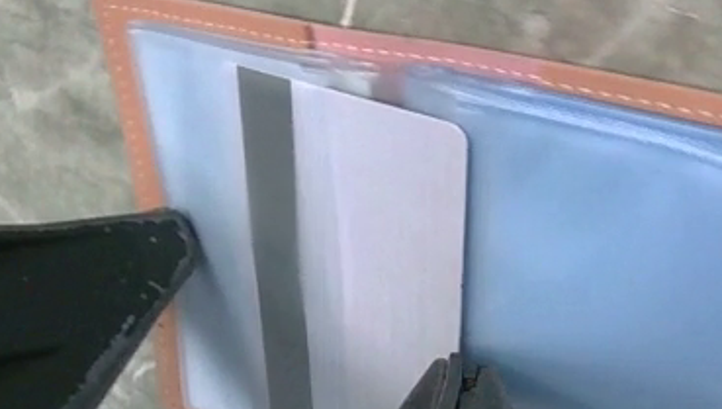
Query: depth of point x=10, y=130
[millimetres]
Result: 230 millimetres
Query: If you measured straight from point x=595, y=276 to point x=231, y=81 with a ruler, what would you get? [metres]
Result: 0.079 metres
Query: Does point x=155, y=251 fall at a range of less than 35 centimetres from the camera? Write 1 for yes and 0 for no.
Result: 1
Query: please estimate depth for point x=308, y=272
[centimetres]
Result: 17.1 centimetres
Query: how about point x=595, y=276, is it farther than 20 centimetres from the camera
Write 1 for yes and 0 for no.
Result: 0
